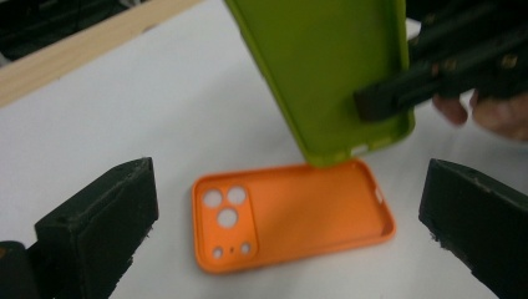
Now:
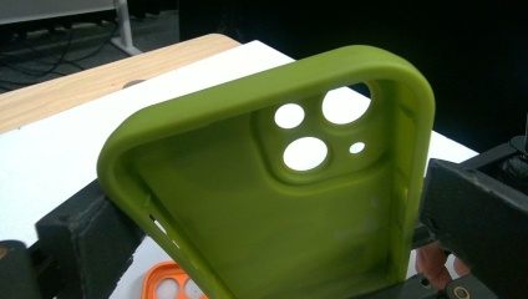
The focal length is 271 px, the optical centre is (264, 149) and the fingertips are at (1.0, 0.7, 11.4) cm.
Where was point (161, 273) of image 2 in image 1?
[205, 185]
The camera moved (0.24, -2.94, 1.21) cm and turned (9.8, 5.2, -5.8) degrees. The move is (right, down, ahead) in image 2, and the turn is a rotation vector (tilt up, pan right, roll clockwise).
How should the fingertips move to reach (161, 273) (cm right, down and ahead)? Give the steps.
Same point in image 1: (205, 185)
Lens distortion: small
Corrected for the turn = (205, 185) rotated by (-9.8, -5.2, 5.8) degrees = (170, 227)
Disparity in y = 227 - 273 = -46 px
Pixels from centre = 227 - 149 = 78 px
Depth = (focal length * move down - pixels from centre * move ahead) / disparity = (271 * (-2.94) - 78 * 1.21) / (-46) = (-796.74 - 94.38) / (-46) = -891.12 / (-46) = 19.4 cm
Right of the camera = (x - centre x) * depth / focal length = (161 - 264) * 19.4 / 271 = -7.4 cm
Down from the camera = (y - centre y) * depth / focal length = (273 - 149) * 19.4 / 271 = 8.9 cm
Offset = (right, down, depth) - fingertips = (-7.4, 8.9, 19.4) - (1.0, 0.7, 11.4) = (-8.4, 8.2, 8.0) cm
If I closed now, would that point be between the fingertips? no
